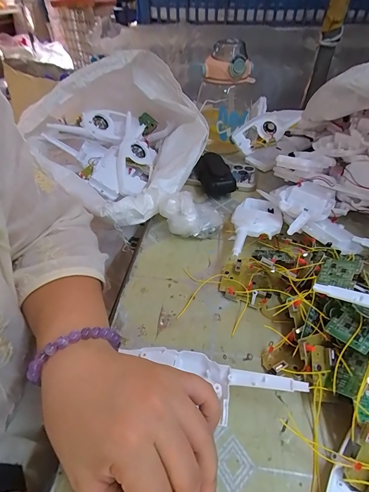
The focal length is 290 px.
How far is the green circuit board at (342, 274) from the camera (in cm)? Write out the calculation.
Edges: (318, 273), (360, 273)
True span ~ 4.1 cm
Span in pixels = 360 - 318 = 42 px
Depth = focal length * true span / span in pixels = 290 * 4.1 / 42 = 28.3 cm
